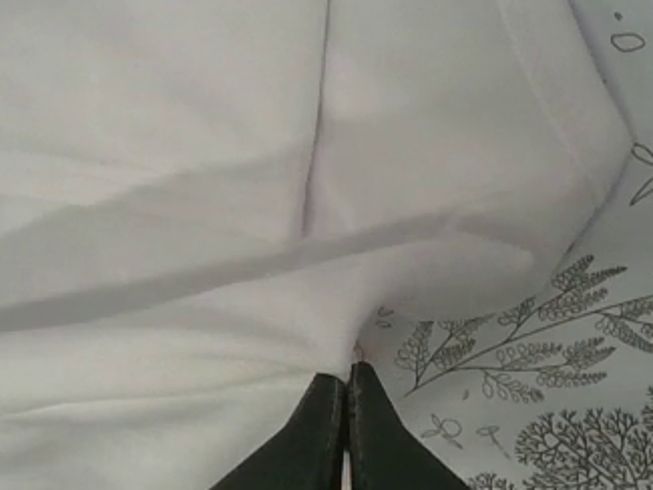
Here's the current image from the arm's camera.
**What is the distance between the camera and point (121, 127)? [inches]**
9.3

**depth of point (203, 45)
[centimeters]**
21.8

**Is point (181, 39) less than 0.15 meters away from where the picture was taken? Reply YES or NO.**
NO

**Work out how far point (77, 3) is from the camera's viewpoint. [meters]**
0.235

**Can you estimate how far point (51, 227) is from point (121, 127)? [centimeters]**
4.8

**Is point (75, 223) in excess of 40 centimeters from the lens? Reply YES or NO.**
NO

